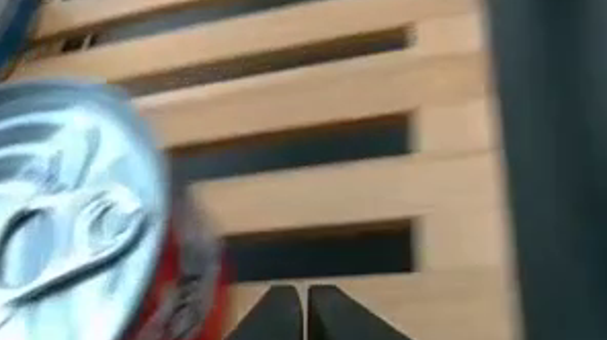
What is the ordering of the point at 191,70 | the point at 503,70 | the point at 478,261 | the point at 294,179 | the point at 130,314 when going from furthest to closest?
the point at 503,70, the point at 191,70, the point at 294,179, the point at 478,261, the point at 130,314

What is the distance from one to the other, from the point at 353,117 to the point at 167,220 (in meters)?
0.058

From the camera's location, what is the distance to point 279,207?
142 millimetres

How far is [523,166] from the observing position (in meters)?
0.328

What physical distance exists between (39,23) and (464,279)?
0.529 feet

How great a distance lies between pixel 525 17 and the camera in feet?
1.248

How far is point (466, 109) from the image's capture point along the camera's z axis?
0.471ft

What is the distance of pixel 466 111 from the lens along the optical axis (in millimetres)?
143

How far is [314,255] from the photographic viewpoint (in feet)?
0.472

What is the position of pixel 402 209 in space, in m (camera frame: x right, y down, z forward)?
(0.019, 0.008, 0.133)

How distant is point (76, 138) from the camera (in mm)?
124

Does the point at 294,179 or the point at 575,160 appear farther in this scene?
the point at 575,160

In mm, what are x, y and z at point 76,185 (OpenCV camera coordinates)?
(-41, 3, 117)

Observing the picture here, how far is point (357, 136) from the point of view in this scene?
0.154 m

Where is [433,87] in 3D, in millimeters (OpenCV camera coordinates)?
(28, -18, 150)

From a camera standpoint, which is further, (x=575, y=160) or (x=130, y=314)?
(x=575, y=160)

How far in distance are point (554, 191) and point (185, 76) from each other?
0.668ft

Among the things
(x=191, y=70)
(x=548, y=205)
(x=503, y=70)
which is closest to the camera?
(x=191, y=70)

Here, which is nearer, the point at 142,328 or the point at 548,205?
the point at 142,328

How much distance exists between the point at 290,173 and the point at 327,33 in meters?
0.042

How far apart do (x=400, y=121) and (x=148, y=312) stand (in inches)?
2.90

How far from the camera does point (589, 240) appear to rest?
0.976 ft
